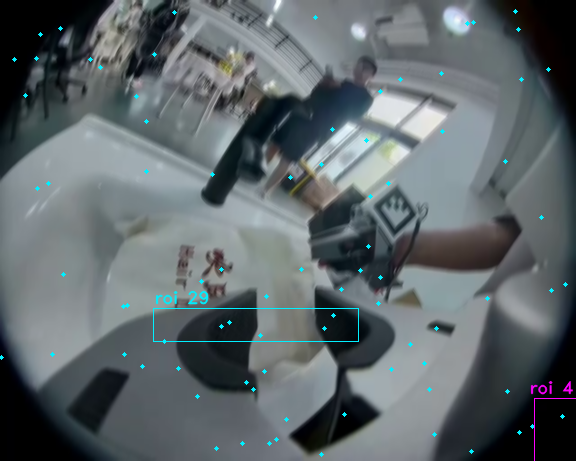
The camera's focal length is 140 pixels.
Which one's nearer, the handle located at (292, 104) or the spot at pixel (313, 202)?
the handle located at (292, 104)

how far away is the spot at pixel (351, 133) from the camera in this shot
305.0 centimetres

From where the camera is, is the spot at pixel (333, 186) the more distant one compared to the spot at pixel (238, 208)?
yep

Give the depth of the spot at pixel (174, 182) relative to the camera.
16.8 centimetres

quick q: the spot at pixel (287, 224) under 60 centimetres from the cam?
yep

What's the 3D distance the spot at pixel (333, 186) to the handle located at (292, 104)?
268.4 centimetres

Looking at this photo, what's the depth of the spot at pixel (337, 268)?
23.5 centimetres

